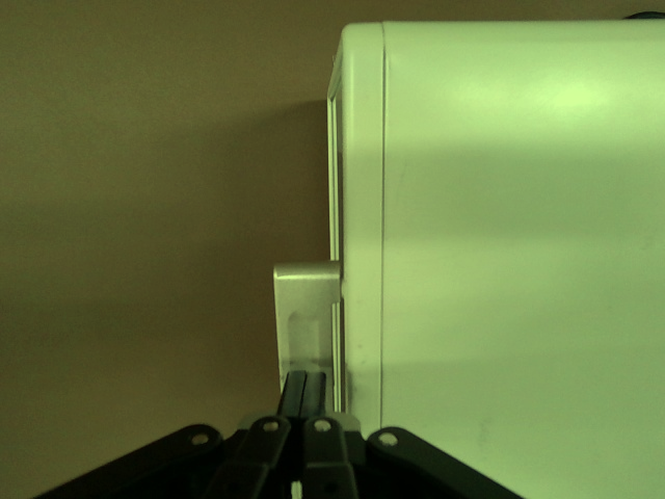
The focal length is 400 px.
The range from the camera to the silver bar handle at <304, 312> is 0.16 m.
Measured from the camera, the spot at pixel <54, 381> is 0.36 m away.
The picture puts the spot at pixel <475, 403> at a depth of 0.15 m.
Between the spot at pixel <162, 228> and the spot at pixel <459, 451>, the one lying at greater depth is the spot at pixel <162, 228>.
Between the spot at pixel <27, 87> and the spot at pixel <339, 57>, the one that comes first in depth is the spot at pixel <339, 57>.
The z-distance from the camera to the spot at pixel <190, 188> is 0.33 m.
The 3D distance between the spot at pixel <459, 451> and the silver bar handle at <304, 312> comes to 0.08 m.
